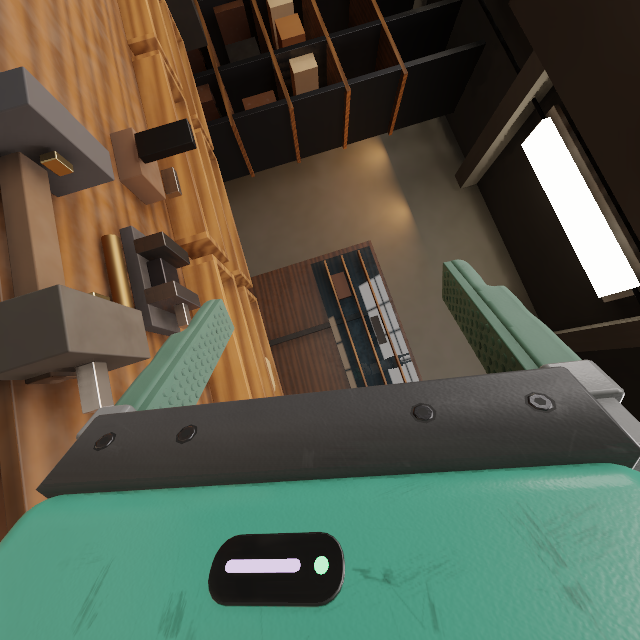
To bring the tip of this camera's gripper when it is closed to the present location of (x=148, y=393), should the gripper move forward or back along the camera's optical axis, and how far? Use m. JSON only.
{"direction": "back", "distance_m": 0.052}

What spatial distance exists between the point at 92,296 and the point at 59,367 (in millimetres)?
76

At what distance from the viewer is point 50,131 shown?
334 mm

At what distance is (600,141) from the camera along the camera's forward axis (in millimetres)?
1448

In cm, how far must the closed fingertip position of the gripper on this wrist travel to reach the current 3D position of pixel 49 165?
42.1

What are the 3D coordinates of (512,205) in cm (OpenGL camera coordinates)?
(200.4, 119.2, -307.5)

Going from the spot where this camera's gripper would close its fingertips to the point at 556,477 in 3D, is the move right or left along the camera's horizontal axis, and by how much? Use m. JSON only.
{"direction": "right", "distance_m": 0.030}

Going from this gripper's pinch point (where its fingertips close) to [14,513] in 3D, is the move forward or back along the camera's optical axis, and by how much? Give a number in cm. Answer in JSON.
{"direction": "forward", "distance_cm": 11.1}

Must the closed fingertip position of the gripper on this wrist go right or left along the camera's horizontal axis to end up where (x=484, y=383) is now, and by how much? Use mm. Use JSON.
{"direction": "right", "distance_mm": 29}

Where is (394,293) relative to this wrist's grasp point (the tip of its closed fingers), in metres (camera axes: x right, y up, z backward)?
(0.829, 0.285, -3.155)

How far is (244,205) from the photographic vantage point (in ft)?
11.679

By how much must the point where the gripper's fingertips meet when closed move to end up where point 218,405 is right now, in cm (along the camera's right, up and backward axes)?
(-2.9, -3.2, 8.2)

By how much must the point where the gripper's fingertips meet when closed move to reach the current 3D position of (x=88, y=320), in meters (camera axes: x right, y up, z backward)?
(-0.232, -0.012, -0.137)

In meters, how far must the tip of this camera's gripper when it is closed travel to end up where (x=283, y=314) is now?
2.718

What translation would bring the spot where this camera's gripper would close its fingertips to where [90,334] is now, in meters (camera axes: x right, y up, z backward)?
(-0.227, -0.025, -0.134)

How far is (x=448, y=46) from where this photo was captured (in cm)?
326.5

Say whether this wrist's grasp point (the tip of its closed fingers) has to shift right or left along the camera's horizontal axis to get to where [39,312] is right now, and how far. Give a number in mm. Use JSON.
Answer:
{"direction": "left", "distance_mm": 255}

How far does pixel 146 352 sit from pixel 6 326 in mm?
127

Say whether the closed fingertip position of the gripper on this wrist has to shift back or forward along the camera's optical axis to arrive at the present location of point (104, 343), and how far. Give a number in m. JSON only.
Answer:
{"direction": "forward", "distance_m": 0.149}

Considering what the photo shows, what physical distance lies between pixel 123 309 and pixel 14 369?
4.43 inches
